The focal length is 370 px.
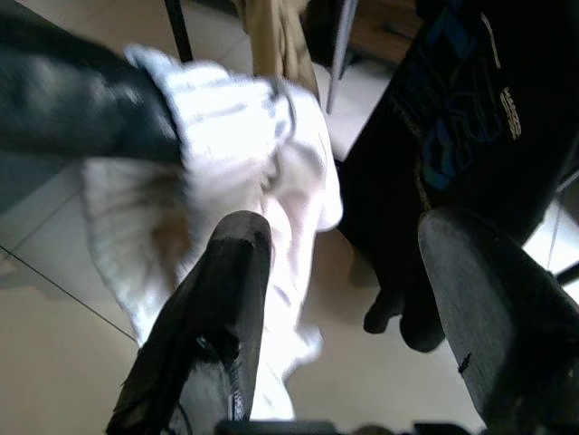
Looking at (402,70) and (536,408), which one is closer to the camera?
(536,408)

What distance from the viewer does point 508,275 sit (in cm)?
6.7

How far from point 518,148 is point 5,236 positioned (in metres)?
1.043

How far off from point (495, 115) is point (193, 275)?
34.8 centimetres

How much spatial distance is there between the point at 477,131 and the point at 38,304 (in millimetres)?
922

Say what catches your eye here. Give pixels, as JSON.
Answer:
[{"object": "garment", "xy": [244, 136]}]

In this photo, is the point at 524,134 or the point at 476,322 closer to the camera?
the point at 476,322

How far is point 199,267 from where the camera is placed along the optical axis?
0.070 m

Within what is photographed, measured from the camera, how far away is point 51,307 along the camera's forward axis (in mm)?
817

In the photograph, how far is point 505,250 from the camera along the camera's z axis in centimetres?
7.3

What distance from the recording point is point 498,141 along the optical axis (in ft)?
1.069

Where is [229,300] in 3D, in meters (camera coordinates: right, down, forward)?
(-0.010, 0.015, 0.063)

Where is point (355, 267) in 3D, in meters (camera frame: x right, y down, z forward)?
(0.153, 0.124, 0.862)

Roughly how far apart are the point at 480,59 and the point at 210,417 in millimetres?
400

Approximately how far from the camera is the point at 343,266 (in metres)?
0.861

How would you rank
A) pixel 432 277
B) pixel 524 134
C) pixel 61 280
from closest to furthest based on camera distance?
pixel 432 277 < pixel 524 134 < pixel 61 280

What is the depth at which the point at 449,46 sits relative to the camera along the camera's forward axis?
1.336 ft

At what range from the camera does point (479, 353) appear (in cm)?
7.3
